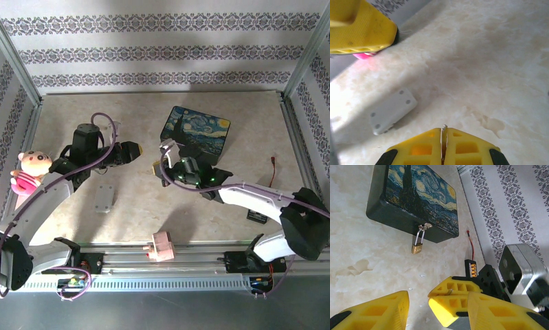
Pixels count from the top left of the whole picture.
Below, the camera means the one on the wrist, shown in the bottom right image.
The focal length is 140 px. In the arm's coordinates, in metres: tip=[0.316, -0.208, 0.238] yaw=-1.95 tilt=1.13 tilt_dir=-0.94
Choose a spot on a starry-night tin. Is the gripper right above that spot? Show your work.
Starry-night tin: at (422, 196)
Going straight down, the gripper lands at: (342, 302)
Gap right in the image ≈ 0.083 m
Gap up in the image ≈ 0.239 m
Image right, in the arm's axes = (cos(yaw), sin(yaw)) = (cos(-1.95), sin(-1.95)) = (-0.370, -0.929)
Image up, in the arm's axes = (-sin(yaw), cos(yaw)) = (0.929, -0.370)
Move = gap right × image right + gap up × image up = 0.083 × (-0.370, -0.929) + 0.239 × (0.929, -0.370) = (0.191, -0.166) m
Goal = tip + move = (0.316, -0.208) + (0.191, -0.166) = (0.507, -0.374) m
Distance to move = √(0.191² + (-0.166)²) = 0.253 m
Lined up (within 0.02 m)? 0.253 ≥ 0.02, so no
